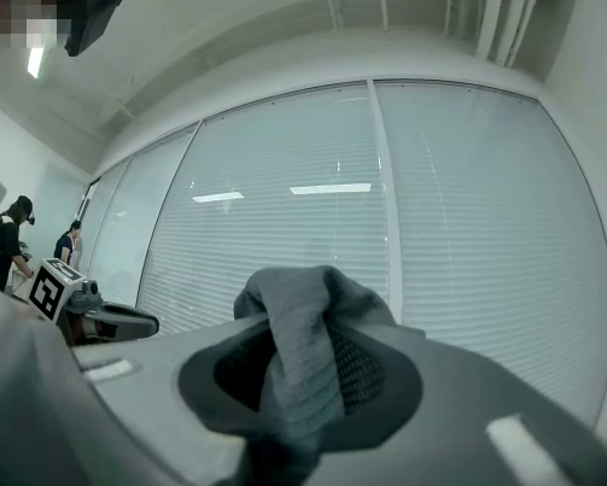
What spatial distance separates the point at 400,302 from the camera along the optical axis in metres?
0.444

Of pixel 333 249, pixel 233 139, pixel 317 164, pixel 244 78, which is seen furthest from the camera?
pixel 244 78

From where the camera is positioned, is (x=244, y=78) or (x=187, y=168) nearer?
(x=187, y=168)

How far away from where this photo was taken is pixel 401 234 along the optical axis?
1.622ft

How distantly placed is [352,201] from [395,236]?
0.175m

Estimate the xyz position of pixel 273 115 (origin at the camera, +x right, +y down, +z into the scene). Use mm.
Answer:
(-160, -663, 808)

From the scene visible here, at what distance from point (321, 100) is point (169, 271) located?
1086mm

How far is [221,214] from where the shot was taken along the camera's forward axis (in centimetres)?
70.5

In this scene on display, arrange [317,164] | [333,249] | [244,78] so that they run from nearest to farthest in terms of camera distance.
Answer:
[333,249] → [317,164] → [244,78]

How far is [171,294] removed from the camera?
667mm

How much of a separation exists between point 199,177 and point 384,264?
914mm

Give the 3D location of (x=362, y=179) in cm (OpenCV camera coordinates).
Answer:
(20.3, -21.6, 58.0)

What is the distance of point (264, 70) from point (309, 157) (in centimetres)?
100.9

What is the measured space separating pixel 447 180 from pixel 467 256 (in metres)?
0.257

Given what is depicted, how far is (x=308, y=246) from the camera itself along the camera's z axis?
0.572 metres

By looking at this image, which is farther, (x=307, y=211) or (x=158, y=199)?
(x=158, y=199)

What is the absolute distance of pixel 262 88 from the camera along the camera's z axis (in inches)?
35.34

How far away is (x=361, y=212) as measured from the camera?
55.3 cm

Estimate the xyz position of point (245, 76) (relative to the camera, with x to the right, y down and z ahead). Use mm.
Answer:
(-450, -1255, 1025)

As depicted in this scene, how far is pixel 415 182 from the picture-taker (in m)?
0.519

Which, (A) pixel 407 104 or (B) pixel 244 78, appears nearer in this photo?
(A) pixel 407 104

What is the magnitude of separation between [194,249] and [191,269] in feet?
0.281

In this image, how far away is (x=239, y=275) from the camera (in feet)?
1.996
